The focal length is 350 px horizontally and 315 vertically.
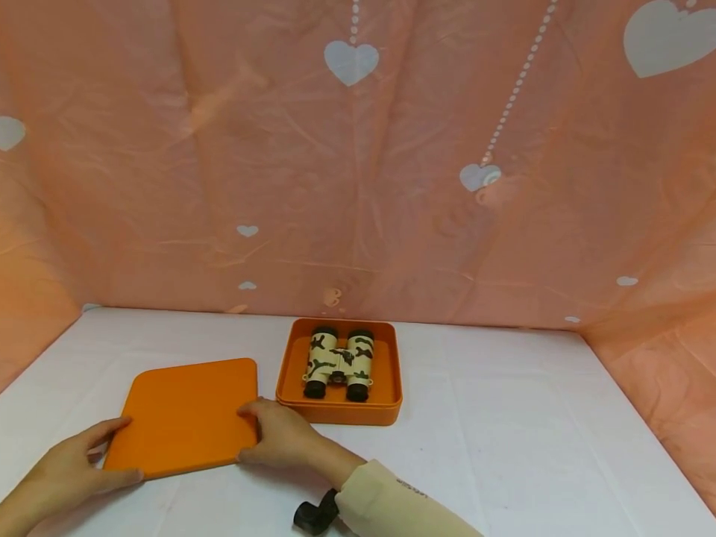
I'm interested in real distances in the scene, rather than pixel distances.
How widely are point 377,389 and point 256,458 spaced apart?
0.224 m

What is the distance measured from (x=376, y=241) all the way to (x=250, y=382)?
325 mm

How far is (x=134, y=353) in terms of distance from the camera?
1.996ft

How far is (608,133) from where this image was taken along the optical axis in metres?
0.424

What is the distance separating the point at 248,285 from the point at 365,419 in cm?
32.5

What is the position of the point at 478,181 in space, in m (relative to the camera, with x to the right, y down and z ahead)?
(0.173, -0.139, 0.507)

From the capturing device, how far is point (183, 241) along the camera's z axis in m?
0.566

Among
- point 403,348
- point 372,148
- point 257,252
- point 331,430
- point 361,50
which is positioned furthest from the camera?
point 403,348

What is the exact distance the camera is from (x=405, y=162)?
477mm

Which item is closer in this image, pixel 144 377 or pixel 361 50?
pixel 361 50

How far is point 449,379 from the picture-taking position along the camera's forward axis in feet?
2.014

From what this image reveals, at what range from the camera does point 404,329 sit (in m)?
0.725

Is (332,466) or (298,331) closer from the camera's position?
(332,466)

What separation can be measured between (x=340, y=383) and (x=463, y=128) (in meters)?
0.452

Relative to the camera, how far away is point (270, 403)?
47.5 centimetres

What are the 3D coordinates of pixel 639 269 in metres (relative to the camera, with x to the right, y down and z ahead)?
(0.439, 0.001, 0.545)

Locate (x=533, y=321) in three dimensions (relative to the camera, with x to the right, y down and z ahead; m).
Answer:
(0.360, 0.122, 0.720)

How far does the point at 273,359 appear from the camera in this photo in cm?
61.4

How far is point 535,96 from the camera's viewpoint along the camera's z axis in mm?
420

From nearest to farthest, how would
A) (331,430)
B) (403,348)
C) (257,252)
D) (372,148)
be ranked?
(372,148) → (331,430) → (257,252) → (403,348)

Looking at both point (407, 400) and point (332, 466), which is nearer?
point (332, 466)

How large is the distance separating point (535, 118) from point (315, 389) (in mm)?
520

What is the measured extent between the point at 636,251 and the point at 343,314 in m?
0.502
